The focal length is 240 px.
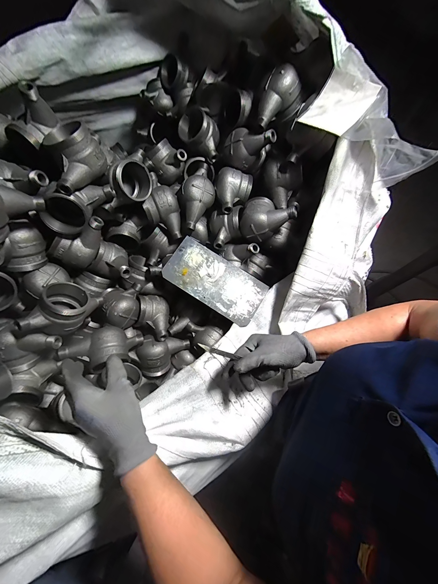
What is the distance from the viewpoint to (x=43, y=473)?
0.945 ft

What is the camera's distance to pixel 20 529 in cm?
27.5

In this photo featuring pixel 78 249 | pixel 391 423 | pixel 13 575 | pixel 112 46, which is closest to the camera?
pixel 391 423

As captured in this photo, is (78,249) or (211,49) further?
(211,49)

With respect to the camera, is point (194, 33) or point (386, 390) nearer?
point (386, 390)

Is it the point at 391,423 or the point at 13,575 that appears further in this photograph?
the point at 13,575

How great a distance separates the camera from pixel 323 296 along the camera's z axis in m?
0.527

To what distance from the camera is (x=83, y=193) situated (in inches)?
17.89

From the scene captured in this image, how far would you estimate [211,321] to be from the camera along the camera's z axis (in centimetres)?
61.1

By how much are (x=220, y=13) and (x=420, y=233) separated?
3.161 ft

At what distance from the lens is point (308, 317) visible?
569 millimetres

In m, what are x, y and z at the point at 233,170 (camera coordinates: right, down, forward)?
(0.035, -0.288, 0.575)

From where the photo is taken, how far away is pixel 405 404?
0.202 meters

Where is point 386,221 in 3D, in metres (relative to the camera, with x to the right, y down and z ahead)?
(0.651, -0.272, 0.940)

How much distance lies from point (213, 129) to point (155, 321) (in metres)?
0.481

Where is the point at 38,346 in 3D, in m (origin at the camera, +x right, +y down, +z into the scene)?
(-0.342, 0.104, 0.458)

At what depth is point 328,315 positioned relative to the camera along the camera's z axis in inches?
23.66

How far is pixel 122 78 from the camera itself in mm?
673

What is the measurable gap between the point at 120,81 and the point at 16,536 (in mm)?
958

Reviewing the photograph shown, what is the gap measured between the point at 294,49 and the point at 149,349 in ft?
2.530

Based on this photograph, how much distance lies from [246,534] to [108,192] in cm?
89.8

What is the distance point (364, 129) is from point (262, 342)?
0.392m

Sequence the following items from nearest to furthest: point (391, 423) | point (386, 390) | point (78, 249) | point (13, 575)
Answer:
1. point (391, 423)
2. point (386, 390)
3. point (13, 575)
4. point (78, 249)
